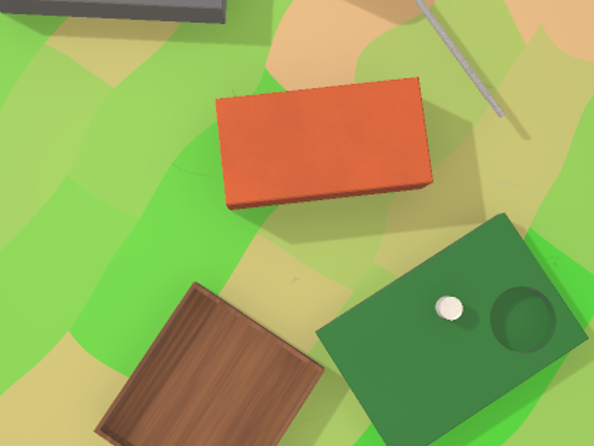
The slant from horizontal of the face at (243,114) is 0°.
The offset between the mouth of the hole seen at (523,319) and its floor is 0.007 m.
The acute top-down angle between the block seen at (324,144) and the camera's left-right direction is 7°.
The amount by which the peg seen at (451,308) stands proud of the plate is 0.007 m.
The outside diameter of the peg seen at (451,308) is 0.009 m.
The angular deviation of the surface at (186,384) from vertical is 90°.
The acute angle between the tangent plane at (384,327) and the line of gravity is 90°.
